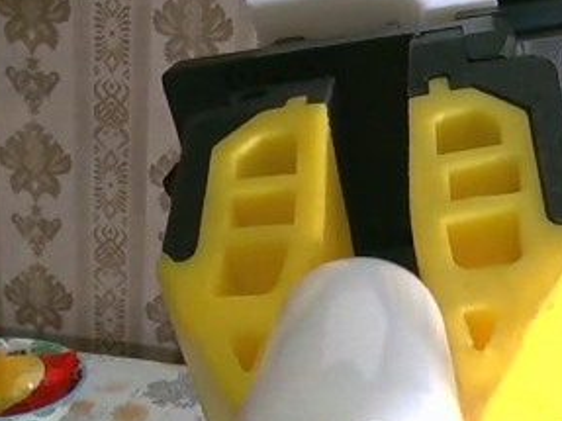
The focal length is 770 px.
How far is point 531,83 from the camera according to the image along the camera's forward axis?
126 mm

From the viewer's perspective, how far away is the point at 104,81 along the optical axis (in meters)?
0.702

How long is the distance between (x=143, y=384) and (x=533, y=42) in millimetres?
564

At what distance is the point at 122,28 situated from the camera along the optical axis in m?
0.689

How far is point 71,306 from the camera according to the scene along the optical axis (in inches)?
30.10

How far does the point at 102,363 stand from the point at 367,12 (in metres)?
0.578

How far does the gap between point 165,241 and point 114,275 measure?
644 millimetres

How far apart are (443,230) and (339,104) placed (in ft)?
0.170

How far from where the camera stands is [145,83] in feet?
2.288

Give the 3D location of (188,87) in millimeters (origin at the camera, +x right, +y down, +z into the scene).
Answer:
(-18, -24, 159)

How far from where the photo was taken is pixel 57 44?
2.299ft

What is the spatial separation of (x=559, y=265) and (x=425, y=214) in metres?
0.021

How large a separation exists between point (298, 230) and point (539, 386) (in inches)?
1.66

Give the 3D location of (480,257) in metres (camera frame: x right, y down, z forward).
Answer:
(0.029, 0.007, 0.110)

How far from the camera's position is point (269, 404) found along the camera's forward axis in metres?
0.062

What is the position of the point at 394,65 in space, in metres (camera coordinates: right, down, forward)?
(0.022, -0.028, 0.150)

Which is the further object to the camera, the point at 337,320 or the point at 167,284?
the point at 167,284

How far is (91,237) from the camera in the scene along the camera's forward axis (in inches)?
29.24

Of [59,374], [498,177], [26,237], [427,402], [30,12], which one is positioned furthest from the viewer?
[26,237]

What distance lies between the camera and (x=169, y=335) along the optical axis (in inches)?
29.88

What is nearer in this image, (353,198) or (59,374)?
(353,198)

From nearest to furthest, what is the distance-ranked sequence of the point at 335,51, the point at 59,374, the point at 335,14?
the point at 335,51 < the point at 335,14 < the point at 59,374
